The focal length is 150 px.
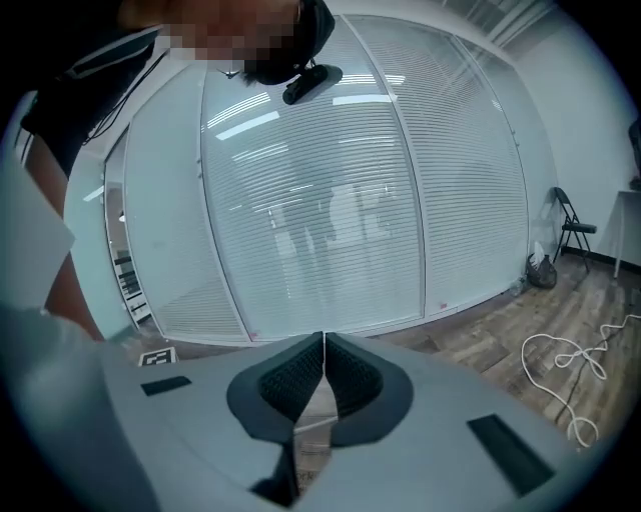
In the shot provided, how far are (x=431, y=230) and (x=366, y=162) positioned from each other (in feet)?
1.482

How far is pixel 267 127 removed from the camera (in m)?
0.586

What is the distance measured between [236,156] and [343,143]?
0.527 m

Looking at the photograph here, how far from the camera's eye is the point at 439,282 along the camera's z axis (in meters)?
0.693

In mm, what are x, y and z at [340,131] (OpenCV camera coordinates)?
(79, -586, 584)

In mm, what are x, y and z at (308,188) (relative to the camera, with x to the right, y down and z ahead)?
(-64, -310, 649)

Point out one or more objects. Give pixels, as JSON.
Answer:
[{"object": "loose white cable", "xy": [566, 365]}, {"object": "folding chair", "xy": [578, 233]}]

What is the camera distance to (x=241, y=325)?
0.812 meters

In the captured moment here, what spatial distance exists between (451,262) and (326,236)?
2.249 feet

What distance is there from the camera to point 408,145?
567 millimetres

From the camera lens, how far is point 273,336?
2.718 feet

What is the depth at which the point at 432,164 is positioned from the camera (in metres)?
0.577

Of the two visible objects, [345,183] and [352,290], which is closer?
[345,183]

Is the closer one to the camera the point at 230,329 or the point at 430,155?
the point at 430,155

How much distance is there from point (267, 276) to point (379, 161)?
2.561ft

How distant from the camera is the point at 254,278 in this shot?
75.3 centimetres

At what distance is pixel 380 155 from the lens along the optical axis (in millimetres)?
599

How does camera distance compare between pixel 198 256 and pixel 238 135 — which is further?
pixel 198 256
